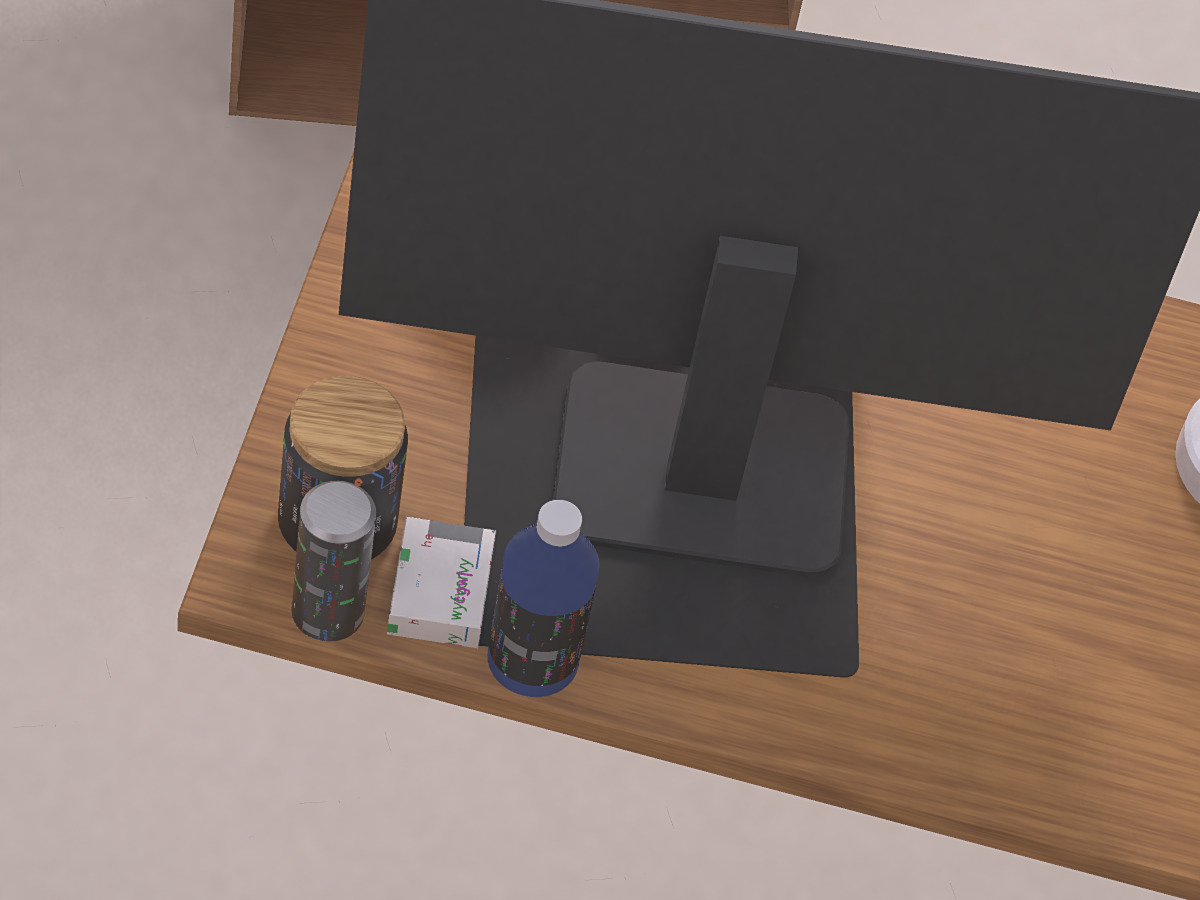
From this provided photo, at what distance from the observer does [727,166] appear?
230.3 centimetres

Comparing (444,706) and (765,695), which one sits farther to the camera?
(444,706)

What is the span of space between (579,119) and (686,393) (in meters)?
0.27

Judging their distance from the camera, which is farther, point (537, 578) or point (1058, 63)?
point (1058, 63)

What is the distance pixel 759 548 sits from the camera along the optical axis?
2.54 meters

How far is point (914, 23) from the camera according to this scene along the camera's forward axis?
3961 millimetres

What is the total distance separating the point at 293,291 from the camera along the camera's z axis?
3.61m

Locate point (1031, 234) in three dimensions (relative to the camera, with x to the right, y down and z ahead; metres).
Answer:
(0.297, -0.148, 2.329)

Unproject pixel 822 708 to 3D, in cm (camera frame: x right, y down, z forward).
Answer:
(16.2, 18.9, 247.3)

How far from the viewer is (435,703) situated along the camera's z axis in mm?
3326

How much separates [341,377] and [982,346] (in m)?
0.46

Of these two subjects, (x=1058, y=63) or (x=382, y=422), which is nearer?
(x=382, y=422)

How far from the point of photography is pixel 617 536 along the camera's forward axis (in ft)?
8.29

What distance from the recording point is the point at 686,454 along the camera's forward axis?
252.0 cm

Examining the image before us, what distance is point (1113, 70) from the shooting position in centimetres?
395.5

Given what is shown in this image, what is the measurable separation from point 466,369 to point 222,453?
90.3cm

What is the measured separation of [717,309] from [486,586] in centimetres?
27.1
